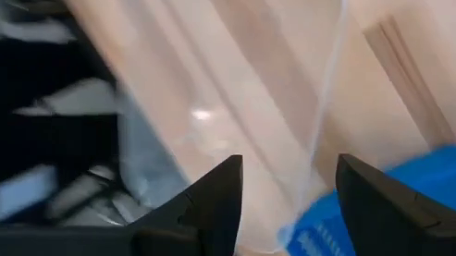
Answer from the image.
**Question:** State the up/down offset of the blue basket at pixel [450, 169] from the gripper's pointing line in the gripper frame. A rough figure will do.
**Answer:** down by 41 millimeters

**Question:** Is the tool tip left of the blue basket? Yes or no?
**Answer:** yes

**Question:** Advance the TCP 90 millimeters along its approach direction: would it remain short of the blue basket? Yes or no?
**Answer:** no

